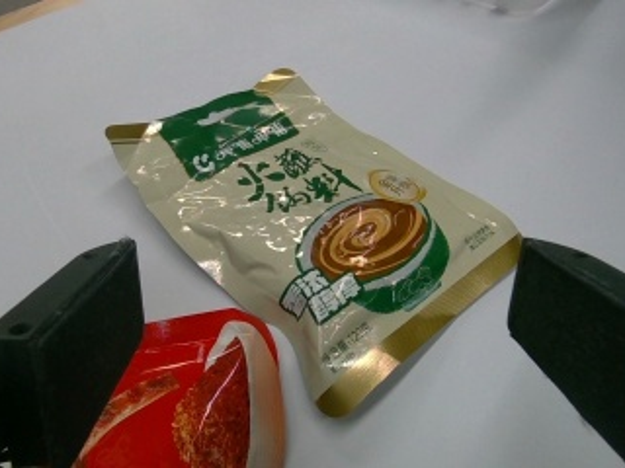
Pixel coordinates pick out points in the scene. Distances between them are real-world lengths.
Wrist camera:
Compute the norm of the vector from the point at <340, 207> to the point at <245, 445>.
Approximately 10.7 cm.

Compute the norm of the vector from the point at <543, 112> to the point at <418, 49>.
Approximately 9.8 cm.

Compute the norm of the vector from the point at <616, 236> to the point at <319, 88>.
Approximately 18.3 cm.

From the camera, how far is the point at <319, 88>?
Roughly 28.1 cm from the viewpoint.

